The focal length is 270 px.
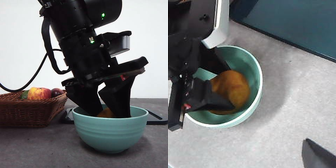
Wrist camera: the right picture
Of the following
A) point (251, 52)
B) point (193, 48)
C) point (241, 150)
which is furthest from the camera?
point (251, 52)

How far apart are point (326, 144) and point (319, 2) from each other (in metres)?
0.225

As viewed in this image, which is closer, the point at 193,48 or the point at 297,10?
the point at 193,48

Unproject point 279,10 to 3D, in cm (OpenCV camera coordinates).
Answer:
(4.6, -12.1, 44.8)

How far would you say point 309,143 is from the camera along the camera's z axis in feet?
0.382

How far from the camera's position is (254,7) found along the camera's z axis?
18.24 inches

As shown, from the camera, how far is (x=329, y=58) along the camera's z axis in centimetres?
39.1

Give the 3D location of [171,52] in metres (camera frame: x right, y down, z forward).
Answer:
(-0.082, -0.033, 0.268)

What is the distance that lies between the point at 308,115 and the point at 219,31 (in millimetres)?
189

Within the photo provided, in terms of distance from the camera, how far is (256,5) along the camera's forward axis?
464mm

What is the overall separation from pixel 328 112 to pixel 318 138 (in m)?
0.038

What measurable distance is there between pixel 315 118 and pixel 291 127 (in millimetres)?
34

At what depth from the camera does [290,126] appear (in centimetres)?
36.7

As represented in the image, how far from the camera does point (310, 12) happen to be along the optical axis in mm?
432

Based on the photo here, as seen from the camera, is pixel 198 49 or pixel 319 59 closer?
pixel 198 49

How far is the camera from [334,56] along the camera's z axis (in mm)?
391

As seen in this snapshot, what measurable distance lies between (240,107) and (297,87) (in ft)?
0.285

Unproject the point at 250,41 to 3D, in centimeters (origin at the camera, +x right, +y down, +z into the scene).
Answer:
(-0.3, -7.0, 44.1)

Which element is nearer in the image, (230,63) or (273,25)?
(230,63)

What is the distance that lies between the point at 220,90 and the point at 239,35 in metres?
0.133

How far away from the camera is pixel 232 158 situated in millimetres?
365

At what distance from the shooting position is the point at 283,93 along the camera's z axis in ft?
1.276

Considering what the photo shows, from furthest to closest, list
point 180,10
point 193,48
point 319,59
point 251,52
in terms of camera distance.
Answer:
point 251,52, point 319,59, point 193,48, point 180,10
